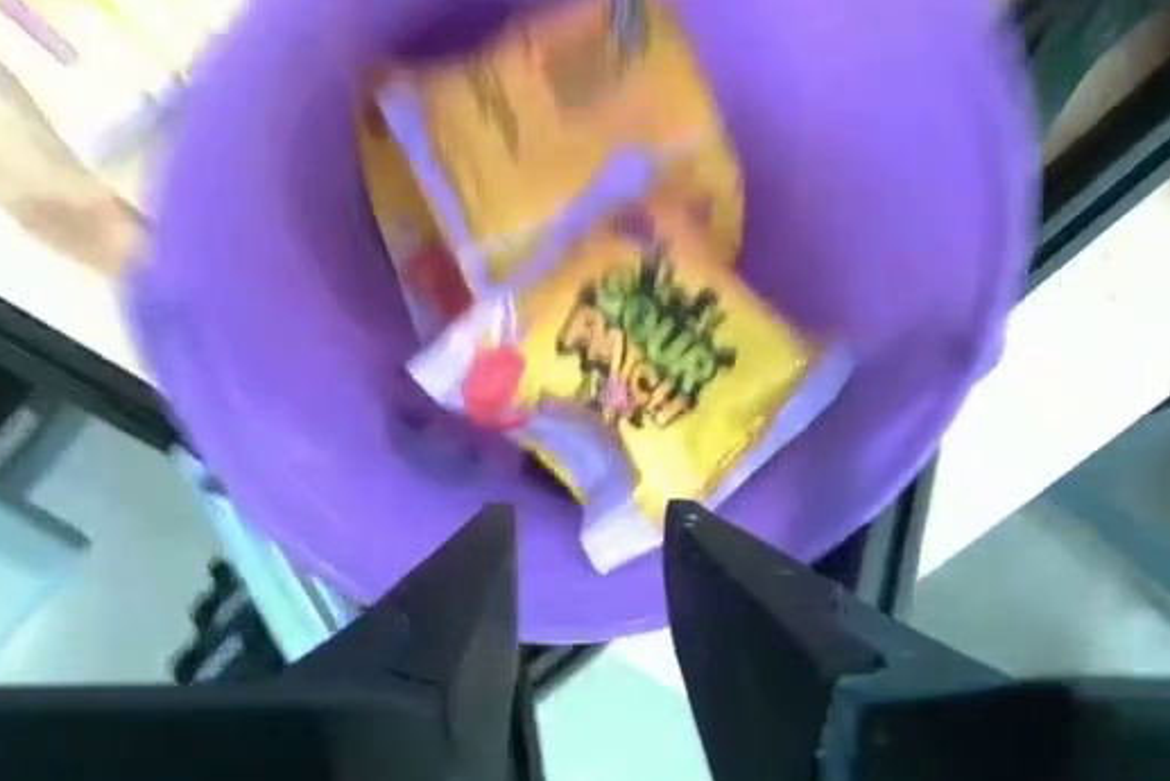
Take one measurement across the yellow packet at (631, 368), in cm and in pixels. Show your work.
Physical size ≈ 6.3 cm
Opposite edges: (543, 273), (737, 483)
Apparent size = √((737 - 543)² + (483 - 273)²) = 286 px
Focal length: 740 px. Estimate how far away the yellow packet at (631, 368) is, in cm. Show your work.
Depth = focal length · physical size / apparent size = 740 · 6.3 / 286 = 16.3 cm
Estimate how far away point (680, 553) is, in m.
0.10
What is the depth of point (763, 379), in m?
0.16
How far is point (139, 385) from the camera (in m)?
0.24
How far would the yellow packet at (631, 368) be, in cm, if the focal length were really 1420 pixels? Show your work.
Depth = focal length · physical size / apparent size = 1420 · 6.3 / 286 = 31.3 cm
